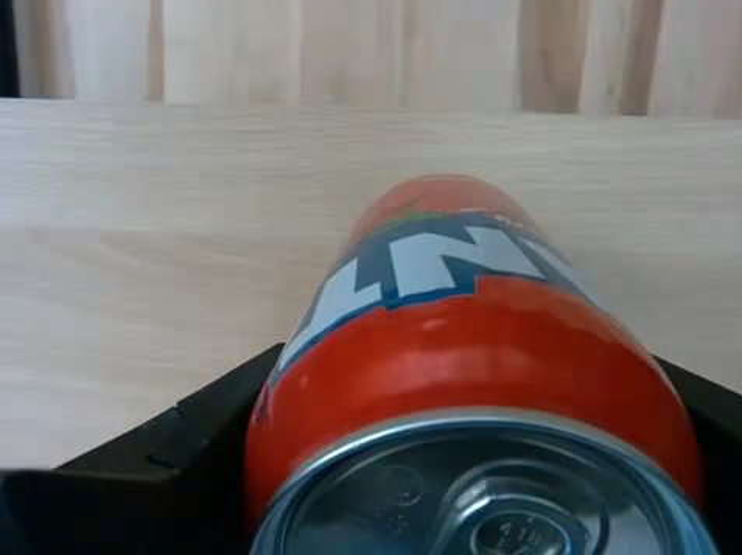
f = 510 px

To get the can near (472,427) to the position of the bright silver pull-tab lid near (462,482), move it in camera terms 0.1 cm left, 0.8 cm down and 0.4 cm forward.
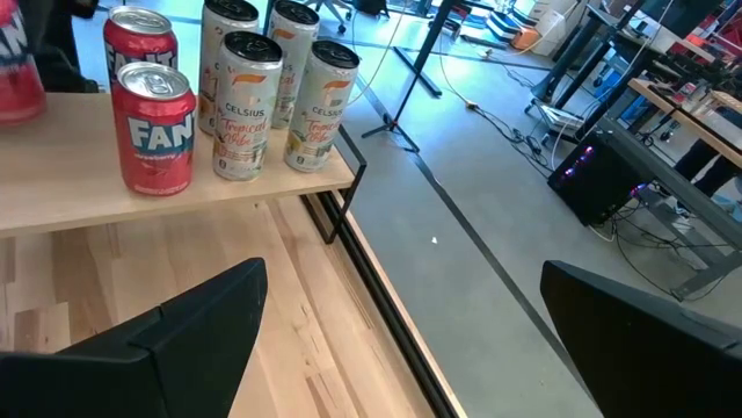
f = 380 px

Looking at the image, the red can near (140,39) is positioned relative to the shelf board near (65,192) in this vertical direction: up.
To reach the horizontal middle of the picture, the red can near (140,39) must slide right.
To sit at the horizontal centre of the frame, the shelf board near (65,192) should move right.
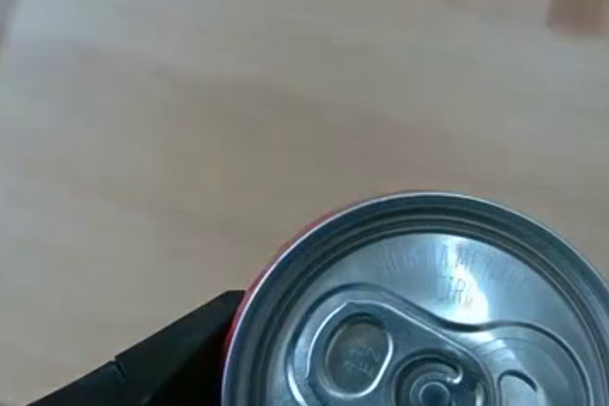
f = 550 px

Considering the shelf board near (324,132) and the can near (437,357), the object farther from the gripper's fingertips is the shelf board.
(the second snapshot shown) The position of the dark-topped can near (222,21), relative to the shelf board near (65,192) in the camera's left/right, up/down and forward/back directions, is 14.3 cm right, 17.0 cm up and 1.7 cm forward.
